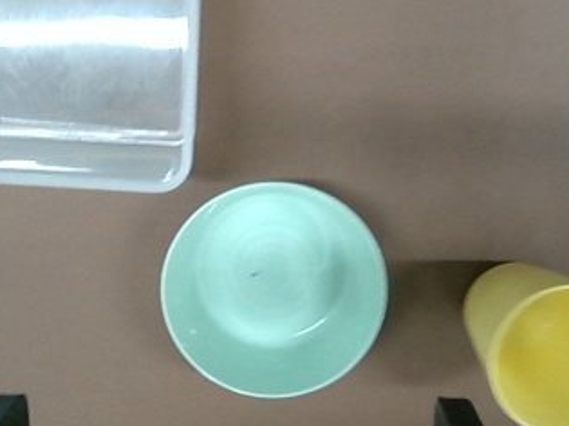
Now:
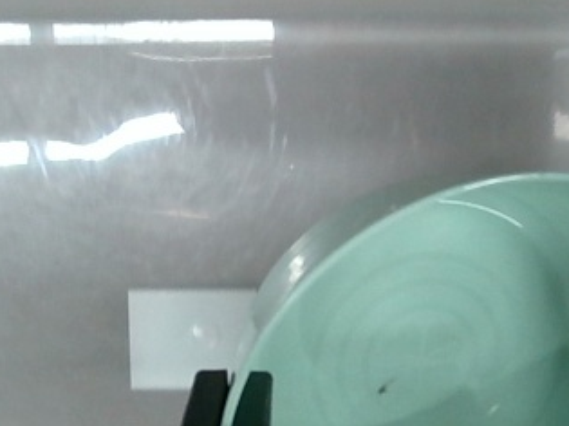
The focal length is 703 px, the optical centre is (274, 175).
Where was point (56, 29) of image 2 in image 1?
out of view
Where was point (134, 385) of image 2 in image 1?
out of view
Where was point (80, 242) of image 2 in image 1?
out of view
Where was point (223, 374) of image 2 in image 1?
on the gripper
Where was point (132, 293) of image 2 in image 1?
out of view
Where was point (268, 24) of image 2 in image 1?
out of view
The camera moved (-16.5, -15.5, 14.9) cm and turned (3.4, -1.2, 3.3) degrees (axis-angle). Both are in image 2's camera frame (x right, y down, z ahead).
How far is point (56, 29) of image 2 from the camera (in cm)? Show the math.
Same point in image 1: out of view, so can't triangulate
Depth ≈ 23.8 cm
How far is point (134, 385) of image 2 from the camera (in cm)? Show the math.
Same point in image 1: out of view, so can't triangulate
Depth ≈ 25.0 cm
